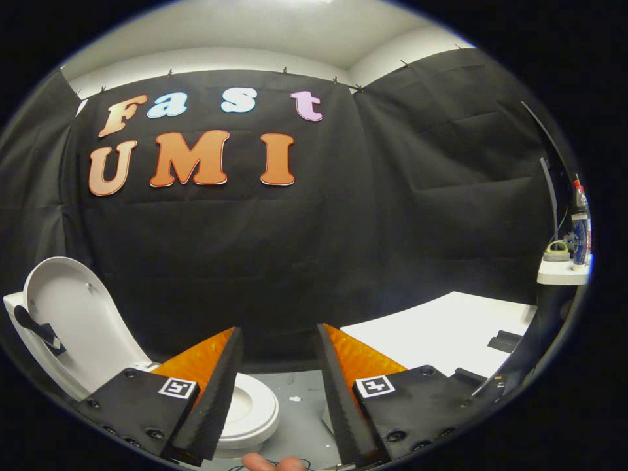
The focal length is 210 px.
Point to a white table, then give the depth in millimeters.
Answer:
[446, 333], 437 millimeters

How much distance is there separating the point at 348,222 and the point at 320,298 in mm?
554

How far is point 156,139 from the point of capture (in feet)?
2.706

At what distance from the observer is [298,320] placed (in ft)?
3.929

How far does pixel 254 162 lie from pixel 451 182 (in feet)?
3.778

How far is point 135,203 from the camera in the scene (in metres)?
0.818

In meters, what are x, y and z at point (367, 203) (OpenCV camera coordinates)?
(0.346, -0.236, 1.310)

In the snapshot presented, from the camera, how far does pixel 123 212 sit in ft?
2.613

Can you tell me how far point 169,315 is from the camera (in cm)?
92.5

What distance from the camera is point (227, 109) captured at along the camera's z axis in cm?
98.1

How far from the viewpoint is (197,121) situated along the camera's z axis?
914 millimetres

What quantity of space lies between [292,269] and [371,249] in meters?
0.534

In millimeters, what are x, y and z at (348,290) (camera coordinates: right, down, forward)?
(233, 402, 1300)

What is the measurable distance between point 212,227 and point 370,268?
1.005 metres

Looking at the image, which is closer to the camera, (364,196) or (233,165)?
(233,165)

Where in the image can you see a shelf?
(560, 271)

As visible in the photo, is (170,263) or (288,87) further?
(288,87)

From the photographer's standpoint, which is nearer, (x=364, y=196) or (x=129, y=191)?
(x=129, y=191)

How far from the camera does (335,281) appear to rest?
1.264m
